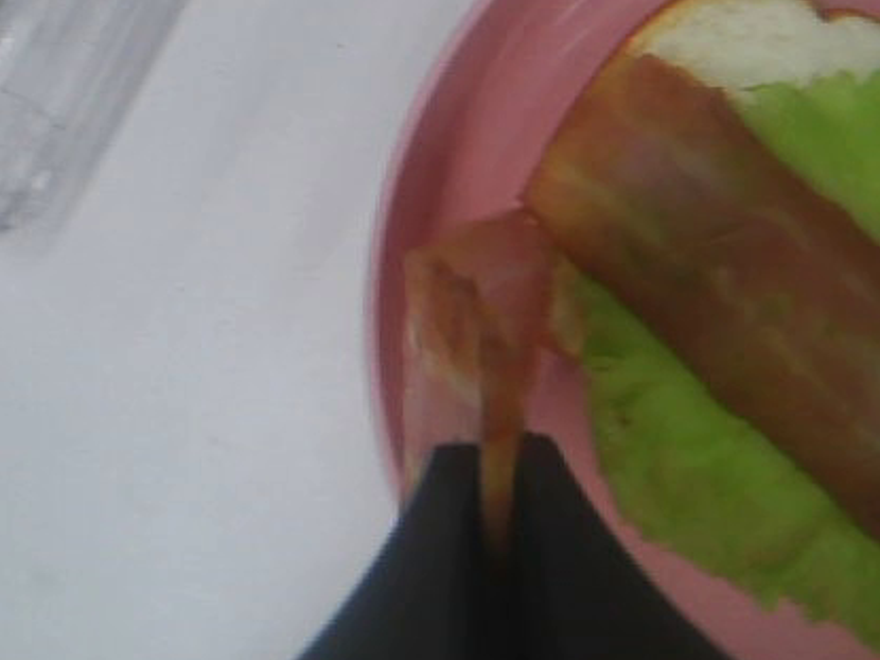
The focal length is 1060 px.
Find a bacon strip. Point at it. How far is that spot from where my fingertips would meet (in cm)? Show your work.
Where the fingertips would meet: at (474, 516), depth ≈ 12.0 cm
Bacon strip: at (804, 327), depth ≈ 21.4 cm
Ahead = object depth − fingertip depth = 21.4 − 12.0 = 9.4 cm
Right of the fingertips ≈ 6.7 cm
Down from the fingertips ≈ -1.4 cm
Total distance = √(ahead² + right² + down²) = √(9.4² + 6.7² + (-1.4)²) = 11.6 cm
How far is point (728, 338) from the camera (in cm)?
21.7
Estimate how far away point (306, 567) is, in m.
0.257
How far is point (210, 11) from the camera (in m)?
0.268
